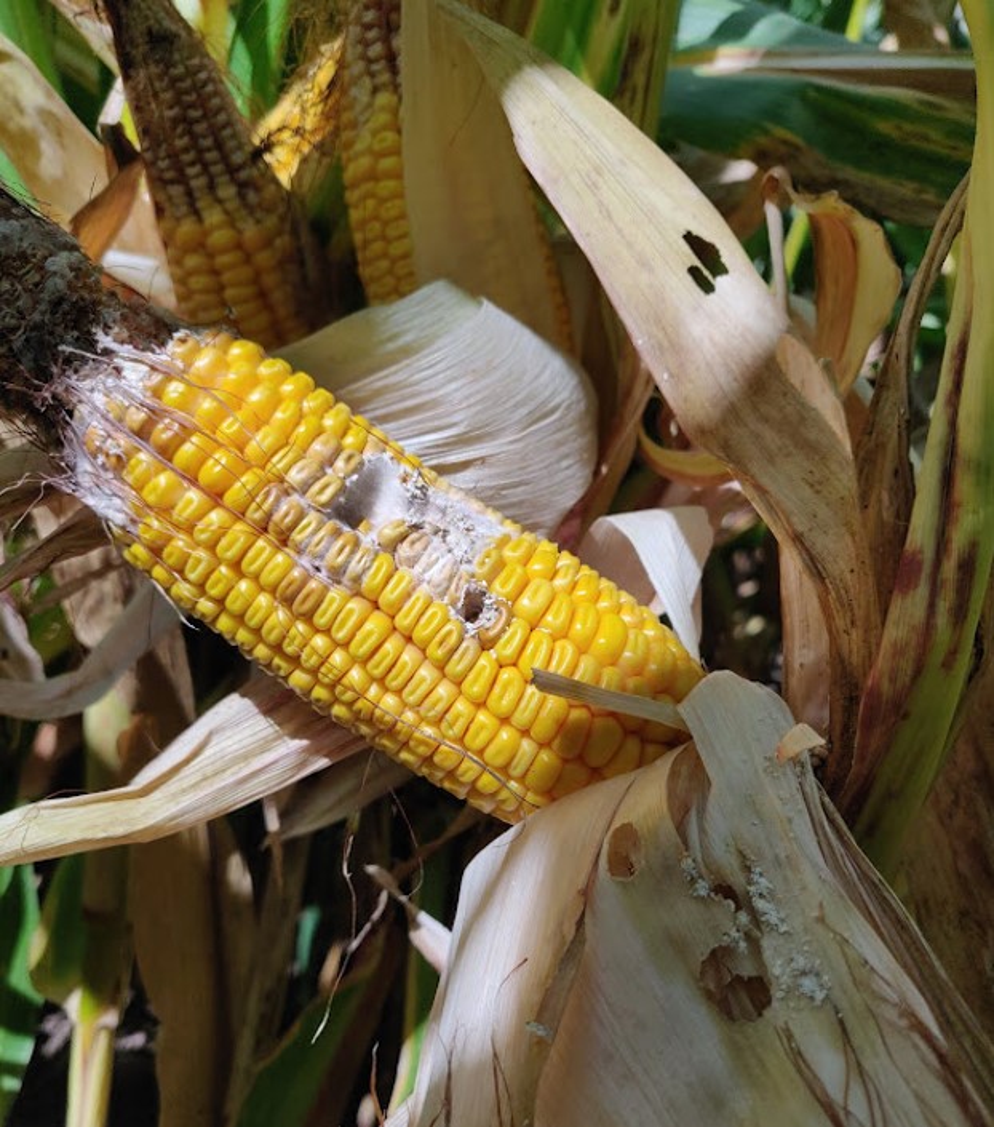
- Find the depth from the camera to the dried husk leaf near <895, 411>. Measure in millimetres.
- 404 mm
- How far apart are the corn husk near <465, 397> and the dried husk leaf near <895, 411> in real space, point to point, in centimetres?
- 12.0 cm
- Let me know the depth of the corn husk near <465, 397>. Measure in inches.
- 17.3 in
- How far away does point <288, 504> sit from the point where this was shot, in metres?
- 0.399 m
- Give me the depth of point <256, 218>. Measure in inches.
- 18.5 in
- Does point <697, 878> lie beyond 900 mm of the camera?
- no
